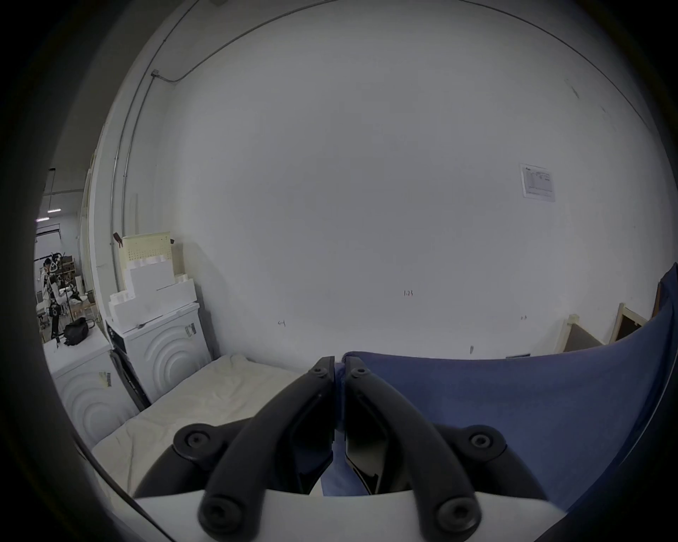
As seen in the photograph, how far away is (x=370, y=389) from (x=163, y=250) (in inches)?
57.91

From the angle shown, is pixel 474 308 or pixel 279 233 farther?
pixel 279 233

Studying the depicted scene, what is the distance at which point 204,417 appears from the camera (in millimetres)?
573

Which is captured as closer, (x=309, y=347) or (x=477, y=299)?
(x=477, y=299)

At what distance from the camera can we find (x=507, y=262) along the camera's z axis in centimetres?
66.9

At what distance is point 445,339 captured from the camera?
0.804 m

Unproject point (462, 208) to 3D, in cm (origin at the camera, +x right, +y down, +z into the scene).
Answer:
(50.0, -25.8, 69.6)

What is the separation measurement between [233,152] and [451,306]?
1412 mm

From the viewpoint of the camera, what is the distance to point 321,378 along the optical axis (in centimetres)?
8.4

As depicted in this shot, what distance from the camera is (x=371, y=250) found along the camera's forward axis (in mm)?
836

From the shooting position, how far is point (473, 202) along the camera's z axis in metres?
0.676

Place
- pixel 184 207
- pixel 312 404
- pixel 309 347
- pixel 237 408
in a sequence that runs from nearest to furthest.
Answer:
pixel 312 404 → pixel 237 408 → pixel 309 347 → pixel 184 207

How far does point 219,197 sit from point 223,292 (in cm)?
59.6

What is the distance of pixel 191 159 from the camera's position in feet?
3.456

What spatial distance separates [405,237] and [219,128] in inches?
53.35

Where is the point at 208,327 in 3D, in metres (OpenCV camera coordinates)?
(-0.989, 0.421, 1.259)

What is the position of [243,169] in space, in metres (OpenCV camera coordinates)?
(-0.534, -0.571, 0.938)

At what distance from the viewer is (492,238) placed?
0.675 meters

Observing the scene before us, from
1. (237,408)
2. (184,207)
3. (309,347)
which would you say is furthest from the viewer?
(184,207)

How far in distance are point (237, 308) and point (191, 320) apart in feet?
1.074

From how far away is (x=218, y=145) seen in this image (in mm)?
966

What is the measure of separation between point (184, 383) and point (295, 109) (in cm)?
156.3
